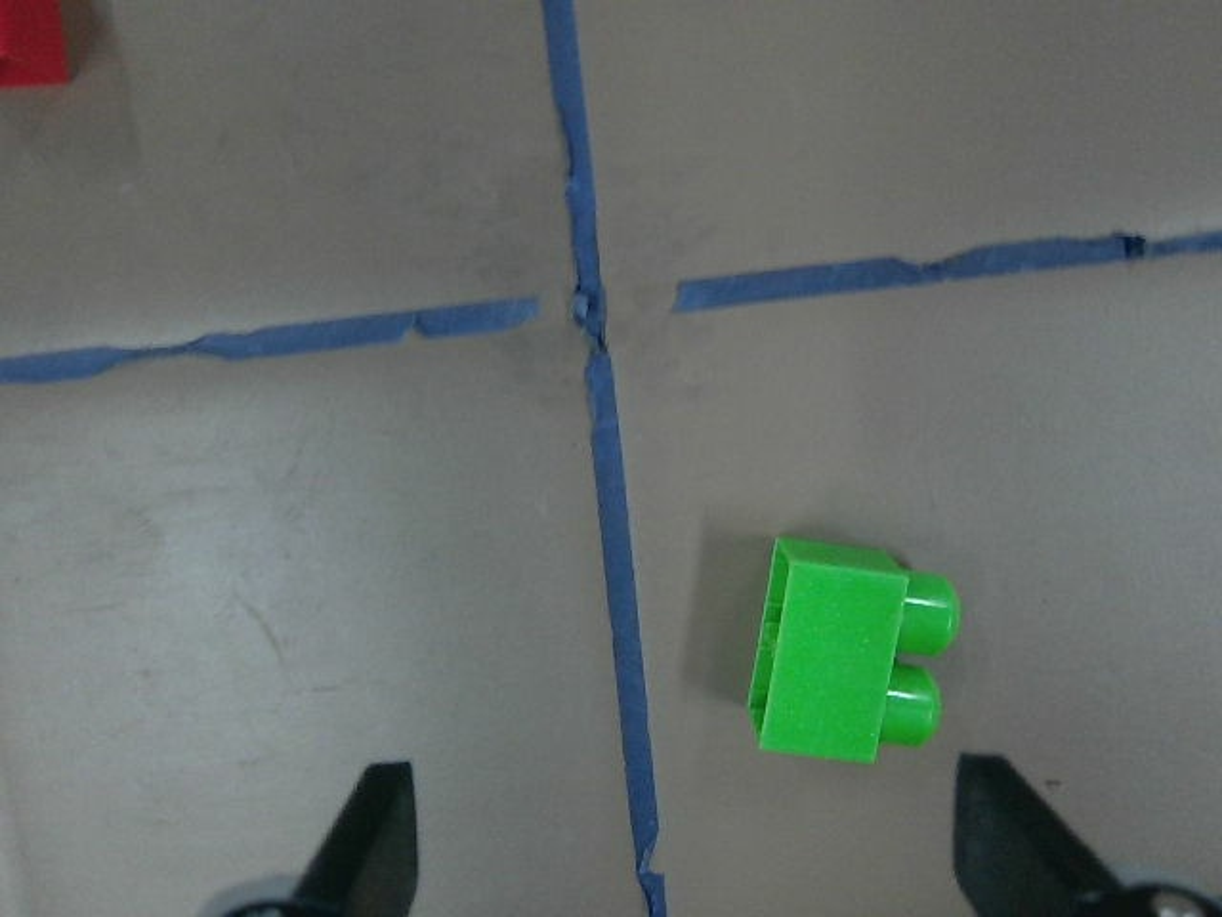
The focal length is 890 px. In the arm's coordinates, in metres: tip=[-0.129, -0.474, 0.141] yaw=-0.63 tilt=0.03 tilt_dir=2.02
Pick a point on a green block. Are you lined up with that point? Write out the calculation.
Green block: at (833, 696)
Where the gripper would land: (663, 582)
Offset right in the image ≈ 0.053 m
Offset up in the image ≈ -0.030 m
Image right, in the arm's axes = (cos(yaw), sin(yaw)) = (cos(-0.63), sin(-0.63)) = (0.808, -0.589)
Image up, in the arm's axes = (-sin(yaw), cos(yaw)) = (0.589, 0.808)
Move = offset right × image right + offset up × image up = 0.053 × (0.808, -0.589) + (-0.030) × (0.589, 0.808) = (0.025, -0.055) m
New position = tip + move = (-0.129, -0.474) + (0.025, -0.055) = (-0.104, -0.529) m
Distance to move = √(0.025² + (-0.055)²) = 0.060 m
Lined up (within 0.02 m)? 0.060 ≥ 0.02, so no
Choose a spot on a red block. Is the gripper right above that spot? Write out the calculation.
Red block: at (31, 33)
Where the gripper would land: (663, 582)
Offset right in the image ≈ -0.193 m
Offset up in the image ≈ 0.181 m
Image right, in the arm's axes = (cos(yaw), sin(yaw)) = (cos(-0.63), sin(-0.63)) = (0.808, -0.589)
Image up, in the arm's axes = (-sin(yaw), cos(yaw)) = (0.589, 0.808)
Move = offset right × image right + offset up × image up = -0.193 × (0.808, -0.589) + 0.181 × (0.589, 0.808) = (-0.049, 0.260) m
New position = tip + move = (-0.129, -0.474) + (-0.049, 0.260) = (-0.178, -0.214) m
Distance to move = √((-0.049)² + 0.260²) = 0.265 m
Lined up (within 0.02 m)? 0.265 ≥ 0.02, so no
